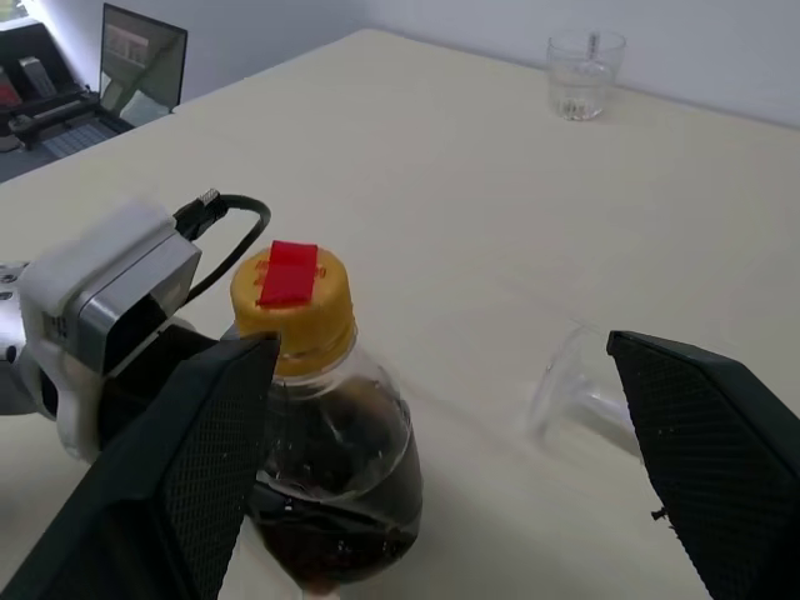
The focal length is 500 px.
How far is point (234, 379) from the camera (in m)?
0.079
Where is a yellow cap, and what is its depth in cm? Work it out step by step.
Pixel: (315, 330)
Opposite edges: (237, 322), (351, 300)
Span in pixels = √((351 − 237)² + (322 − 300)²) = 116 px
True span ≈ 3.0 cm
Depth = focal length × true span / span in pixels = 500 × 3.0 / 116 = 12.9 cm
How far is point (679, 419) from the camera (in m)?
0.080
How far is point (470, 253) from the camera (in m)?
0.433
